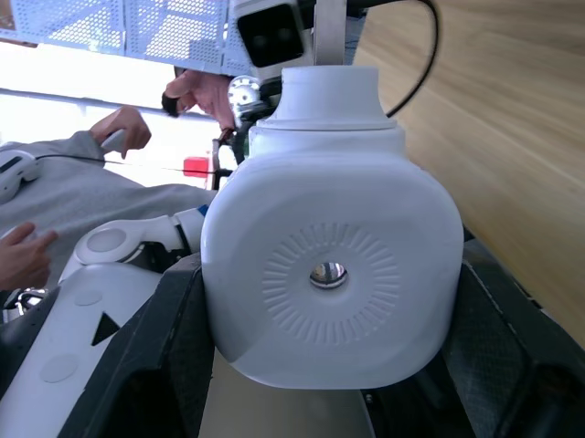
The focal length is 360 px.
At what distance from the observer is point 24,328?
24.3cm

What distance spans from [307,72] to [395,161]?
2.6cm

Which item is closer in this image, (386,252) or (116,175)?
(386,252)

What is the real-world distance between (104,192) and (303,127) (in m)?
0.905

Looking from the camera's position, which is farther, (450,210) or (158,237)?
(158,237)

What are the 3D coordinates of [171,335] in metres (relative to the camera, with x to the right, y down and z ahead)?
(-0.021, 0.020, 0.062)

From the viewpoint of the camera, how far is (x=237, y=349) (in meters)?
0.083

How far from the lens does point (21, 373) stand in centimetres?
21.2

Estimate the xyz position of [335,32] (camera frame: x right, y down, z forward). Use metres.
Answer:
(0.010, -0.044, 0.084)

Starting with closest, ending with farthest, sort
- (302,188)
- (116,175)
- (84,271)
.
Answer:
1. (302,188)
2. (84,271)
3. (116,175)

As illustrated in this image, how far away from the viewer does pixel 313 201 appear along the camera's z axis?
0.234 feet

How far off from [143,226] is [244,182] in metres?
0.356

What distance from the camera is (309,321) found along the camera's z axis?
8.1cm

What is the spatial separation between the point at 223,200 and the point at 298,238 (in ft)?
0.056

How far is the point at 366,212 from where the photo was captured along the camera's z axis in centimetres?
7.2

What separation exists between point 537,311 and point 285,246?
0.048 metres

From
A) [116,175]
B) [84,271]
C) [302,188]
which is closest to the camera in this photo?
[302,188]

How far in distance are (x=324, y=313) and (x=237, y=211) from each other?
0.030 meters

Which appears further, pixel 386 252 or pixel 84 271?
pixel 84 271

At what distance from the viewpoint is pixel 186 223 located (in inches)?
15.93

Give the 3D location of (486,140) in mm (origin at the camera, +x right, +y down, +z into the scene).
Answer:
(208, -83, 379)

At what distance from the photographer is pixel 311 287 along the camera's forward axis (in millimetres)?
79

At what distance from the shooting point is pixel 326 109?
0.244 feet
